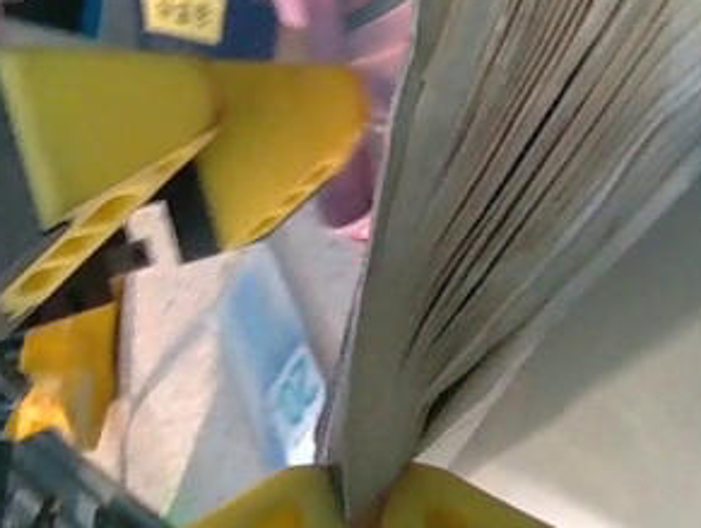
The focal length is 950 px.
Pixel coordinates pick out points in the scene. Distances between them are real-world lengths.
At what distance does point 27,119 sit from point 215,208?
0.099 metres

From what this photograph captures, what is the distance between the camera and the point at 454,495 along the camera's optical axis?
0.281 feet

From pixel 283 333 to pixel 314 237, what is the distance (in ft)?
0.180

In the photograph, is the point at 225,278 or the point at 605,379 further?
the point at 225,278

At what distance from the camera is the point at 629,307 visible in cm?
34.1

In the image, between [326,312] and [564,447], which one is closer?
[564,447]

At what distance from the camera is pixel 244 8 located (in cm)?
55.4

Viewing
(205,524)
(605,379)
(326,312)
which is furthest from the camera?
(326,312)

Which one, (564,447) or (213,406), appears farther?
(213,406)

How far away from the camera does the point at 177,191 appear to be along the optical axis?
26.7 centimetres

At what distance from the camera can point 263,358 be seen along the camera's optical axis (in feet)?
1.731

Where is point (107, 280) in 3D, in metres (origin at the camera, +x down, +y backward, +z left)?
(0.004, -0.255, 0.065)

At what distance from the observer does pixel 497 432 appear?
0.391 meters

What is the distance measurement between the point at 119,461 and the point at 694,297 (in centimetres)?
47.4

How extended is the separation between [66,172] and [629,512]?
24.7 centimetres

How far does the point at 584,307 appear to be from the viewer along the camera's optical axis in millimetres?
358

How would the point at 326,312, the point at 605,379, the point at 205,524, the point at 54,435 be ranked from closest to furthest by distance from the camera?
the point at 205,524 → the point at 605,379 → the point at 326,312 → the point at 54,435

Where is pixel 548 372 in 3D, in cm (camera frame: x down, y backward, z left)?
(4.1, -37.0, -7.6)

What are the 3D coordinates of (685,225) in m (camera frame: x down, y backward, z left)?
(-0.013, -0.324, -0.115)

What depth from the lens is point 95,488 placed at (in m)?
0.710

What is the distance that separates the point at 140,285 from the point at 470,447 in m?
0.344

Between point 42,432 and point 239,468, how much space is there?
323 millimetres

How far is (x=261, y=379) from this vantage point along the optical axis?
52.6 centimetres
